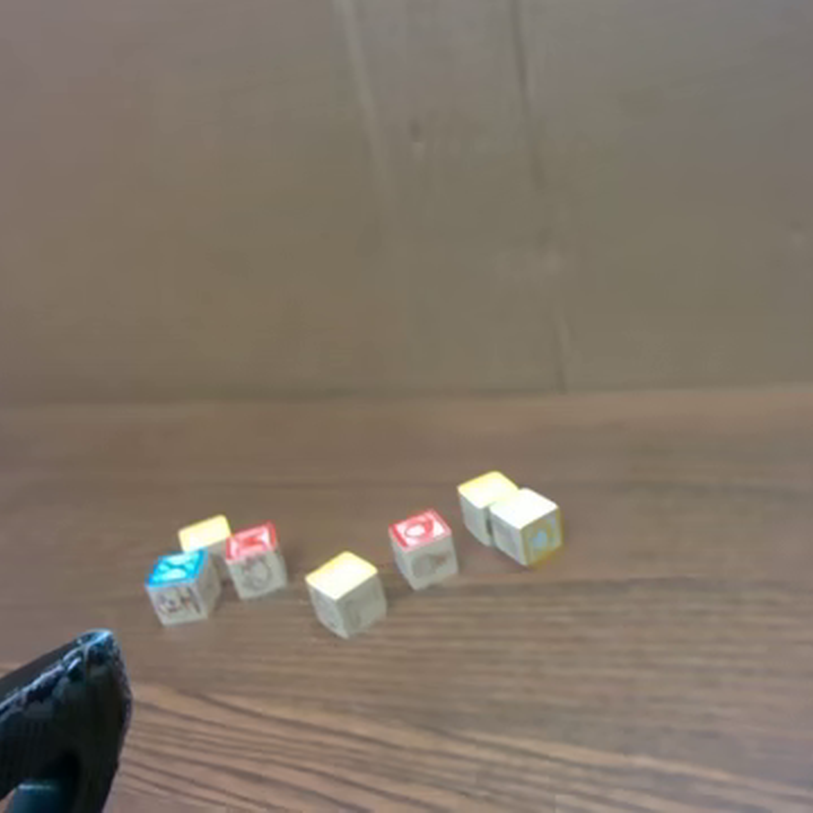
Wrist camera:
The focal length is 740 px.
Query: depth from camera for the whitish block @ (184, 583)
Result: 16.8 inches
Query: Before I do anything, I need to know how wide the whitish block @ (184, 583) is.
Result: 1.6 inches
